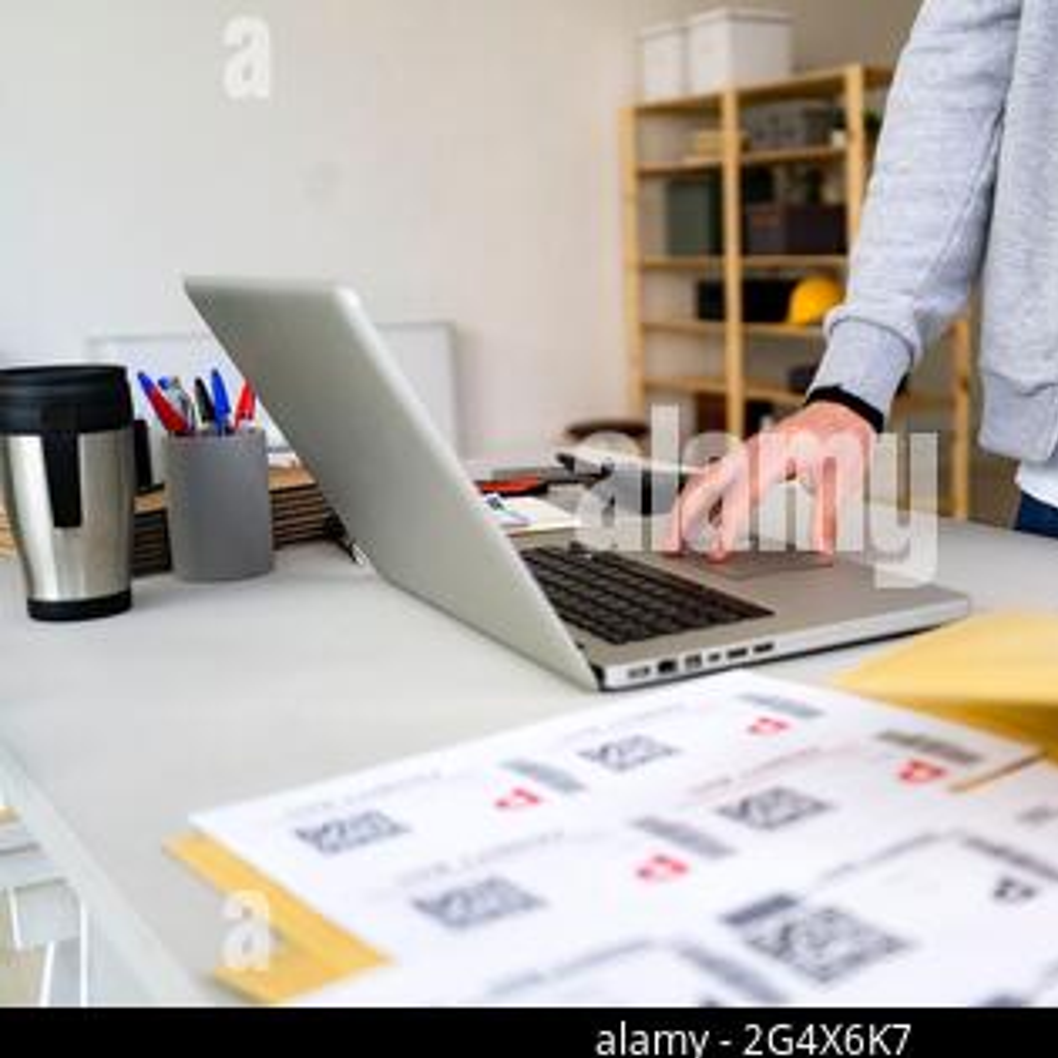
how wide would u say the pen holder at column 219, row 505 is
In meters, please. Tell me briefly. About 0.07m, judging by the image.
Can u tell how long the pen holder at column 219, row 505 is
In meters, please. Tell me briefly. About 0.09m.
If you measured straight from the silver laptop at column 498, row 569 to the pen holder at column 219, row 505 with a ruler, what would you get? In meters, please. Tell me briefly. roughly 0.34m
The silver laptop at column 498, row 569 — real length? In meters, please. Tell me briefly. Approximately 0.46m.
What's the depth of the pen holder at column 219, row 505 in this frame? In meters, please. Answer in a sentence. The pen holder at column 219, row 505 sits about 1.44m away.
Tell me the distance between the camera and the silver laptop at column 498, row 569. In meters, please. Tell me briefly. Close to 1.18m.
